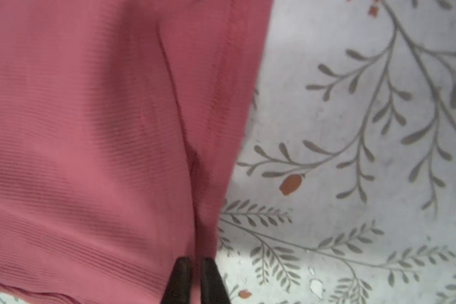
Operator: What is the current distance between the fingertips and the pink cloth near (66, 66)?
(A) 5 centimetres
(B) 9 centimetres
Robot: (B) 9 centimetres
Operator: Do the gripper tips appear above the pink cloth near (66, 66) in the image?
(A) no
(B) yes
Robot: (A) no
